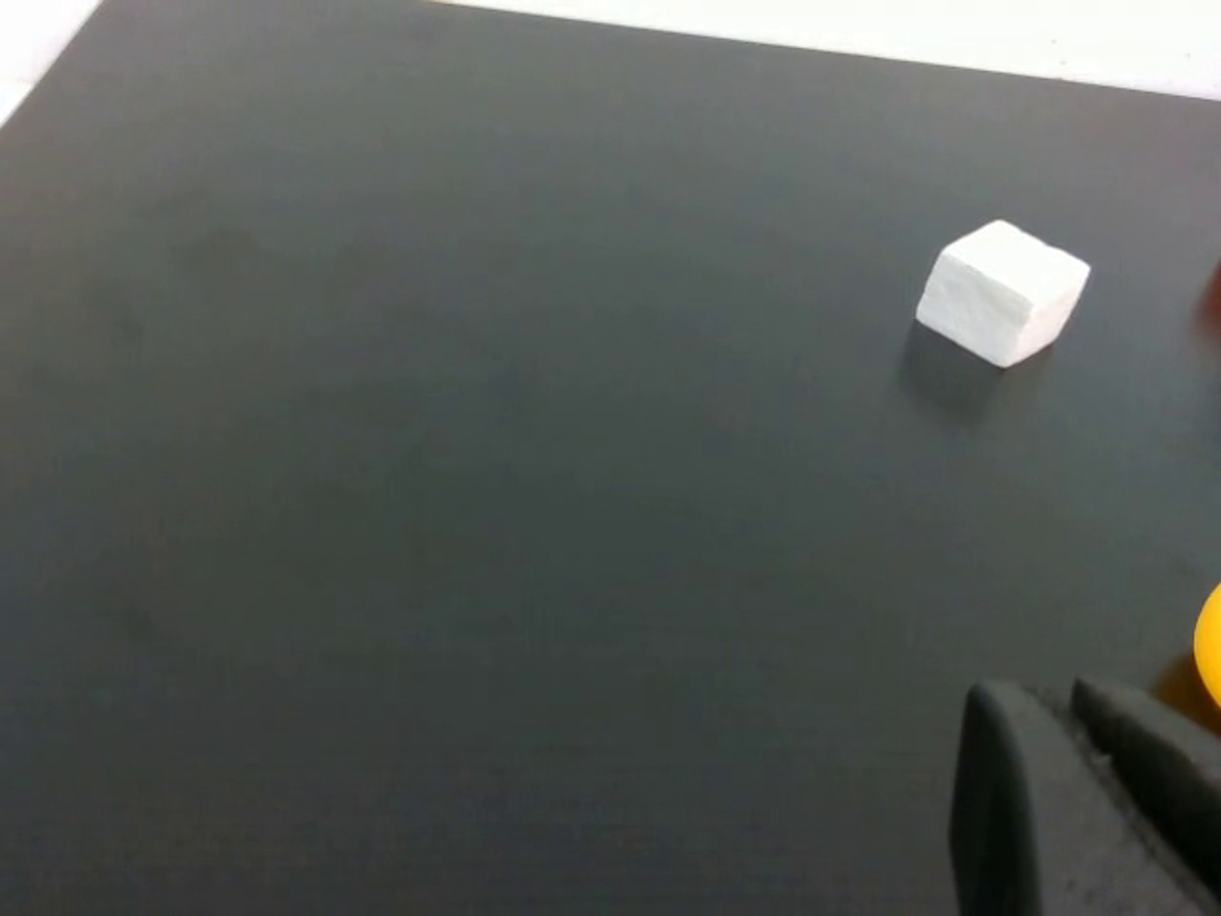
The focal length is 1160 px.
To fit around the white cube, the fingers should spread 5cm.
The depth of the white cube is 36cm.
